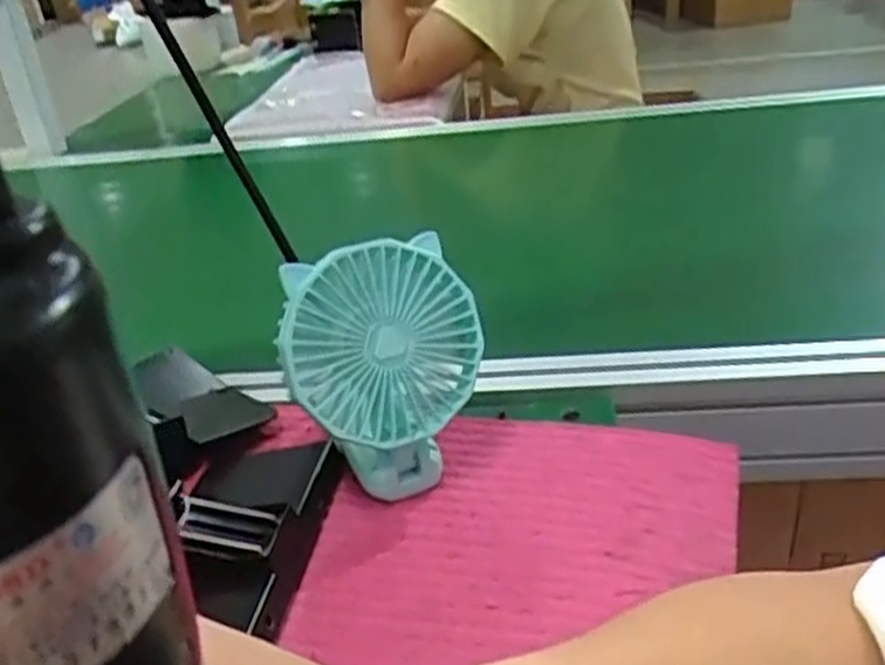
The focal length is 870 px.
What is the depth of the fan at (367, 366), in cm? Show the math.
Edges: (382, 238), (382, 501)
Actual span ≈ 13.3 cm
Apparent span = 501 − 238 = 263 px
Distance from the camera = focal length × actual span / apparent span = 870 × 13.3 / 263 = 44.0 cm
